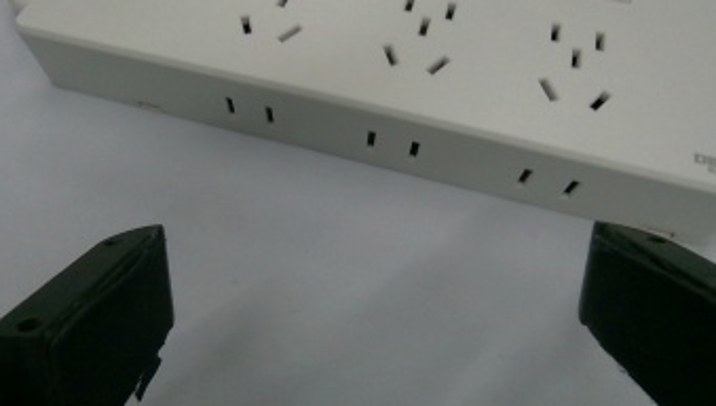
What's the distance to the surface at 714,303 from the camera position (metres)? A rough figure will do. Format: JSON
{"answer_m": 0.07}

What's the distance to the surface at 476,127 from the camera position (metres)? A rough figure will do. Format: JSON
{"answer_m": 0.12}

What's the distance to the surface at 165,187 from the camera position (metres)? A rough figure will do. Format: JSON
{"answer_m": 0.14}

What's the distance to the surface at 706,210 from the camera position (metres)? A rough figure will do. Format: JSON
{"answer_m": 0.12}

